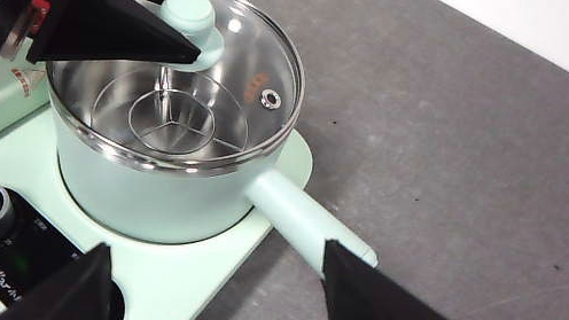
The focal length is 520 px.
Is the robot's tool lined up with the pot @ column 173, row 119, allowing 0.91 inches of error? Nope
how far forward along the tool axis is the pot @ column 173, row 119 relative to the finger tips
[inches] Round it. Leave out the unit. 9
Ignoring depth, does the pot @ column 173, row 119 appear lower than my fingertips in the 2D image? Nope
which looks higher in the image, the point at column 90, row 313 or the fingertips The fingertips
